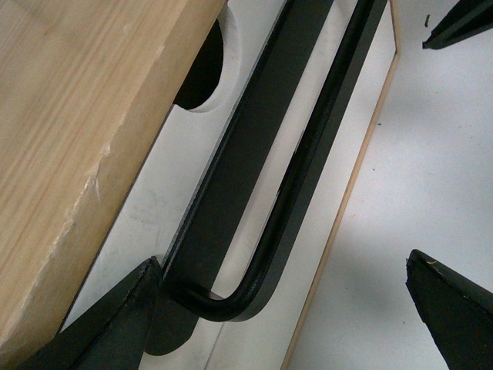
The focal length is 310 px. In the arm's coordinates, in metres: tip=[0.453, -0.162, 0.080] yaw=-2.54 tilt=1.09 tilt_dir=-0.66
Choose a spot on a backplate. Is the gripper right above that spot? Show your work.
Backplate: at (224, 232)
Going straight down, the gripper lands at: (273, 254)
Error right in the image ≈ -0.021 m
Error up in the image ≈ 0.011 m
Image right, in the arm's axes = (cos(yaw), sin(yaw)) = (cos(-2.54), sin(-2.54)) = (-0.824, -0.566)
Image up, in the arm's axes = (-sin(yaw), cos(yaw)) = (0.566, -0.824)
Move = error right · image right + error up · image up = -0.021 · (-0.824, -0.566) + 0.011 · (0.566, -0.824) = (0.024, 0.003) m
New position = tip + move = (0.453, -0.162) + (0.024, 0.003) = (0.477, -0.159) m
Distance to move = √(0.024² + 0.003²) = 0.024 m
Lined up (within 0.02 m)? 0.024 ≥ 0.02, so no
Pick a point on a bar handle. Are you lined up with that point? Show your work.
Bar handle: at (232, 304)
Going straight down, the gripper lands at: (273, 254)
Error right in the image ≈ -0.012 m
Error up in the image ≈ -0.016 m
Image right, in the arm's axes = (cos(yaw), sin(yaw)) = (cos(-2.54), sin(-2.54)) = (-0.824, -0.566)
Image up, in the arm's axes = (-sin(yaw), cos(yaw)) = (0.566, -0.824)
Move = error right · image right + error up · image up = -0.012 · (-0.824, -0.566) + (-0.016) · (0.566, -0.824) = (0.001, 0.020) m
New position = tip + move = (0.453, -0.162) + (0.001, 0.020) = (0.454, -0.142) m
Distance to move = √(0.001² + 0.020²) = 0.02002 m
Lined up (within 0.02 m)? 0.02002 ≥ 0.02, so no
